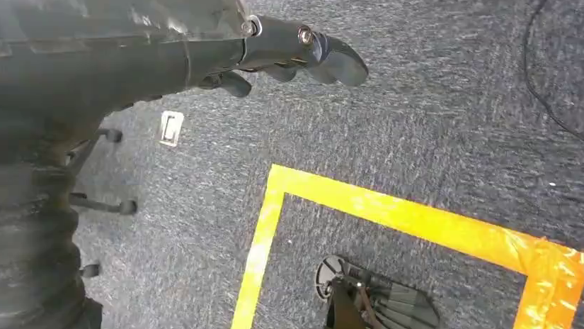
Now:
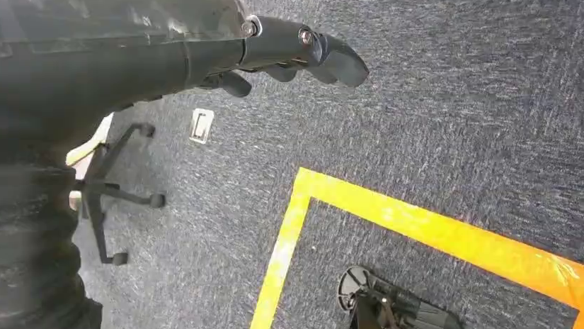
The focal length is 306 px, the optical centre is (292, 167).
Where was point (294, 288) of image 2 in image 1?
[273, 283]
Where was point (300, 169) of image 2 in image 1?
[273, 166]
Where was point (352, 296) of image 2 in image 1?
[328, 284]
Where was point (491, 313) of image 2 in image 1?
[455, 286]
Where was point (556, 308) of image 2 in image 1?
[509, 275]
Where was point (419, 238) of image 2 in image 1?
[388, 224]
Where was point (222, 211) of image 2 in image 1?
[197, 213]
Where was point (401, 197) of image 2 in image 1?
[370, 186]
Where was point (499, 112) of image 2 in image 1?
[453, 102]
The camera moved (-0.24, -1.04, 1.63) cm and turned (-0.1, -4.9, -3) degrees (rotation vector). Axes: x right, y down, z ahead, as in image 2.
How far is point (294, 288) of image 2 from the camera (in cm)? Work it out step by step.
Match in image 1: (273, 283)
Lens distortion: small
With the camera's turn undone = (273, 283) rotated by (0.1, 4.9, 3) degrees = (293, 282)
Parallax in y = 282 - 288 = -6 px, too small to triangulate
Estimated depth: about 69.9 cm
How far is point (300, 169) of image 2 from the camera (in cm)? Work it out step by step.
Match in image 1: (273, 166)
Lens distortion: small
With the camera's turn undone = (273, 166) rotated by (0.1, 4.9, 3) degrees = (299, 165)
Parallax in y = 165 - 169 = -4 px, too small to triangulate
Estimated depth: about 74.3 cm
